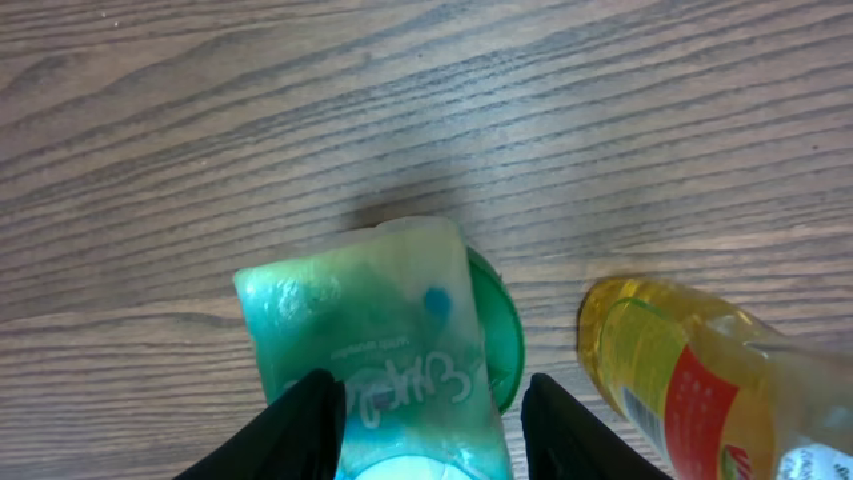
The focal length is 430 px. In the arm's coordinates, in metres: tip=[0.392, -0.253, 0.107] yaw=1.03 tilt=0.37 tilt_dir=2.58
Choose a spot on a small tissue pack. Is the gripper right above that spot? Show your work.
Small tissue pack: at (367, 314)
Spot straight below the gripper: (423, 394)
Error right in the image ≈ -0.012 m
Error up in the image ≈ 0.018 m
Image right, in the arm's axes = (cos(yaw), sin(yaw)) = (cos(1.03), sin(1.03)) = (0.515, 0.857)
Image up, in the arm's axes = (-sin(yaw), cos(yaw)) = (-0.857, 0.515)
Move = error right × image right + error up × image up = -0.012 × (0.515, 0.857) + 0.018 × (-0.857, 0.515) = (-0.022, -0.001) m
New position = tip + move = (0.392, -0.253) + (-0.022, -0.001) = (0.370, -0.254) m
Distance to move = √((-0.022)² + (-0.001)²) = 0.022 m
Lined up (within 0.02 m)? 0.022 ≥ 0.02, so no
